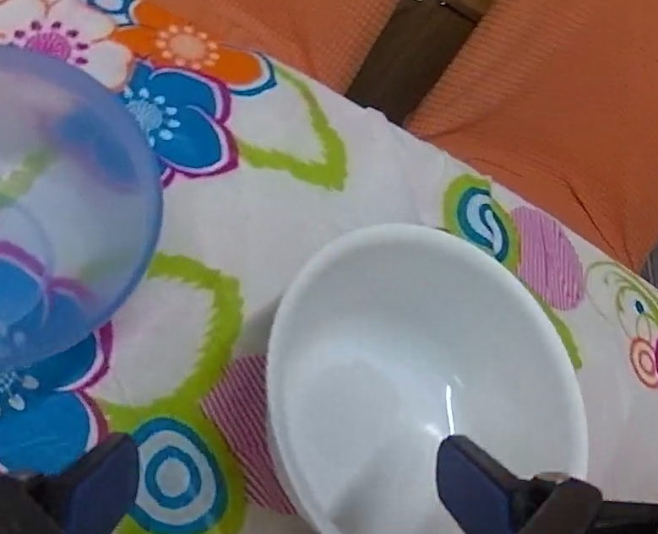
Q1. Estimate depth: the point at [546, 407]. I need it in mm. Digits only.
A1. 207

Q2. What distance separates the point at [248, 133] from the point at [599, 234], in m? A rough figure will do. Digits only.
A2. 0.68

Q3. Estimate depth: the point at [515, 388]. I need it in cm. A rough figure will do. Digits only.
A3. 21

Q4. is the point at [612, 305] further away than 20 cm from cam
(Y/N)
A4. Y.

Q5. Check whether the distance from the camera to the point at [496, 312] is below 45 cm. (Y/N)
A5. Y.

